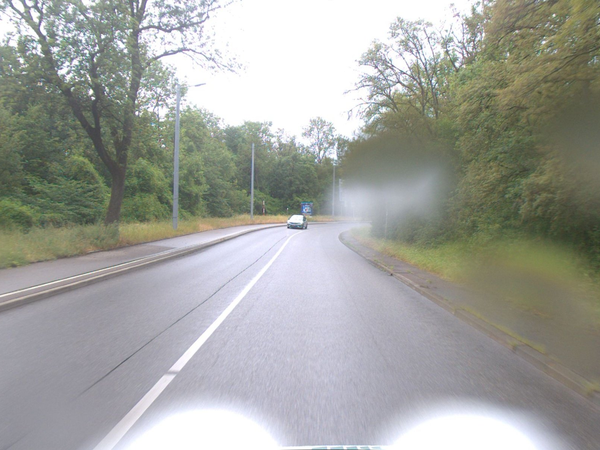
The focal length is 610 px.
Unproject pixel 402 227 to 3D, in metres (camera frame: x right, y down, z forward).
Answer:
(6.01, 0.11, 35.41)

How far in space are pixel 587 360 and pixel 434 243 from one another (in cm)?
2339

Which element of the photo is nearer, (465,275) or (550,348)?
(550,348)

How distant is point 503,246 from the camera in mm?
17694

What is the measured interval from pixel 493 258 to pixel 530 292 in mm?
8394

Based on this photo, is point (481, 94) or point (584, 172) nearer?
point (584, 172)

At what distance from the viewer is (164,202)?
4702 centimetres

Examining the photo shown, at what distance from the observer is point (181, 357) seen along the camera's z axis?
22.6 feet

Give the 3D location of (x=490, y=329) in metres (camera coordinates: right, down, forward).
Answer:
(2.71, 1.42, 8.50)

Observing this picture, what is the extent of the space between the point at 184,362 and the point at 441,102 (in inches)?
1261

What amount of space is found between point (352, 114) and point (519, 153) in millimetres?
20394

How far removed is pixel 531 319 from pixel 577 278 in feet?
22.6

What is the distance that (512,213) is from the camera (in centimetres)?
1812

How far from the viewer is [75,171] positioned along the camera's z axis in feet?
122

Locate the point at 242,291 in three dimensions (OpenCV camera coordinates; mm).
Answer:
(-1275, 1401, 13465)

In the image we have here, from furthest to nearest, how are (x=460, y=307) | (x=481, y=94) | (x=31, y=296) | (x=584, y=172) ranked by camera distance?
(x=481, y=94)
(x=584, y=172)
(x=31, y=296)
(x=460, y=307)

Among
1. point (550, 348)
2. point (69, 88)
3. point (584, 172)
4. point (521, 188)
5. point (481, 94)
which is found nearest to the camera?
point (550, 348)

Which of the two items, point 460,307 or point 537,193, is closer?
point 460,307

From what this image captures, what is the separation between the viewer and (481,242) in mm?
19692

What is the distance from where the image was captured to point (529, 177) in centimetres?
1711

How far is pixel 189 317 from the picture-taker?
32.0ft

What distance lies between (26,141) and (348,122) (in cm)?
2004

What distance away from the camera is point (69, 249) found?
19.6 metres
